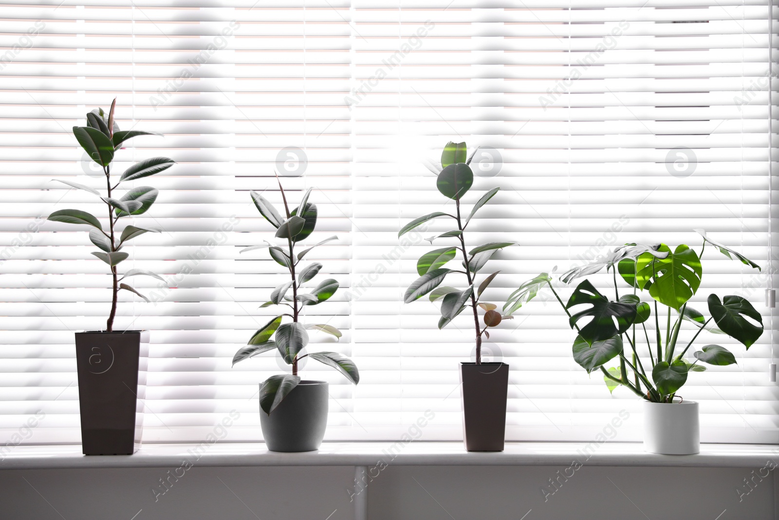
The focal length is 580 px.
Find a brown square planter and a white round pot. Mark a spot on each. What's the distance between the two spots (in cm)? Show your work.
Brown square planter: at (111, 390), depth ≈ 141.1 cm
White round pot: at (672, 428), depth ≈ 141.0 cm
Gap across the image ≈ 136.3 cm
Depth gap = 141.1 - 141.0 = 0.1 cm
Straight-line distance = sqrt(gap across the image^2 + depth gap^2) = sqrt(136.3^2 + 0.1^2) = 136.3 cm
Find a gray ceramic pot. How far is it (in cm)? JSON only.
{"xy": [298, 418], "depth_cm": 141.4}
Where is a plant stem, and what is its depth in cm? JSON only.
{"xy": [112, 249], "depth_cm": 142.4}
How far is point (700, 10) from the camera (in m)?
1.62
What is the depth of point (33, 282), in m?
1.60
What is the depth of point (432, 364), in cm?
159.3
